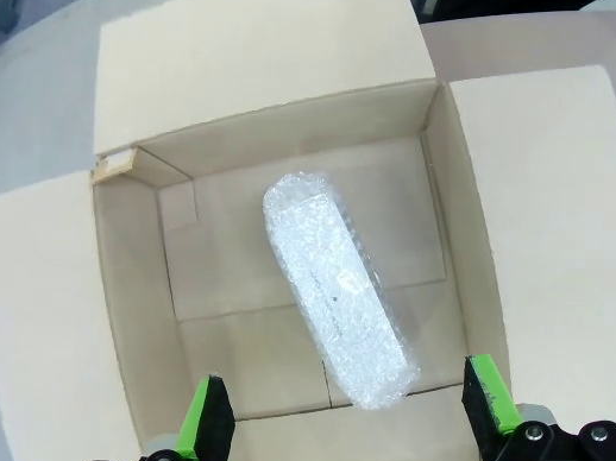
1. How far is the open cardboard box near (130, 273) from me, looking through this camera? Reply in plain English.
Around 30.7 cm.
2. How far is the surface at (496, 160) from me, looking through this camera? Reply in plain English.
Around 24.3 cm.
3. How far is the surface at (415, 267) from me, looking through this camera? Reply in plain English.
Around 34.5 cm.
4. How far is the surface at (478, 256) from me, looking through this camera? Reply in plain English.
Around 26.9 cm.
